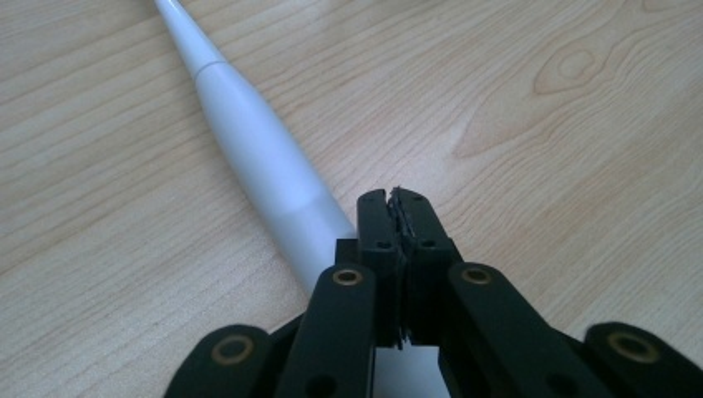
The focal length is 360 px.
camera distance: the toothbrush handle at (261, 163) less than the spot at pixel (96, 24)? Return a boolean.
True
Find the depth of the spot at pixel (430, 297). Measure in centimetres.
Approximately 7.7 cm
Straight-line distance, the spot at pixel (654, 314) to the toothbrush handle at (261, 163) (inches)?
Approximately 6.2 in
